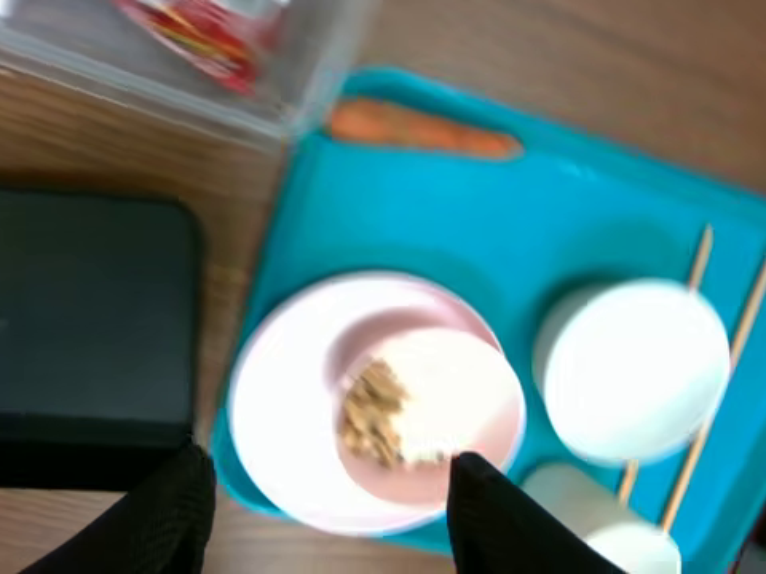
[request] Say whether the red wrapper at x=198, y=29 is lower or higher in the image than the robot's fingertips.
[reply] Higher
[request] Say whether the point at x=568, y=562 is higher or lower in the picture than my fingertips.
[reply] Lower
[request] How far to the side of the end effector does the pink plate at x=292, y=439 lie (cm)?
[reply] Left 2.7 centimeters
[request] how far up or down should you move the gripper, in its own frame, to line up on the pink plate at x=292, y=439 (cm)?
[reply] Down 17.5 centimeters
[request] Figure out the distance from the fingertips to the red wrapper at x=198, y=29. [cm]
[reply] 25.8 centimeters
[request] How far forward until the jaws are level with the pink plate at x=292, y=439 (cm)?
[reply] 20.2 centimeters
